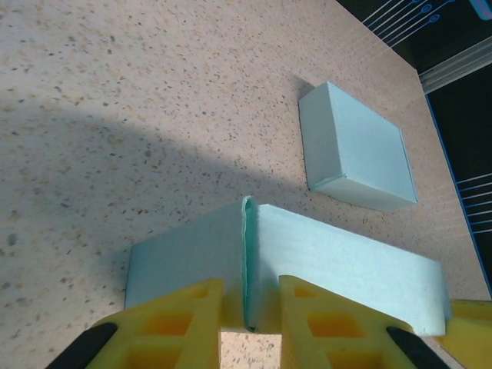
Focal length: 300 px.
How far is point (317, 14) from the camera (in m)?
0.431
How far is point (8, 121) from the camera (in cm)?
15.0
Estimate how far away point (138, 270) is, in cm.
15.4
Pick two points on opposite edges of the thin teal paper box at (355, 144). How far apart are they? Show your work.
Physical size ≈ 12.3 cm
Edge pixels: (349, 95), (364, 206)
Apparent size = √((364 − 349)² + (206 − 95)²) = 112 px
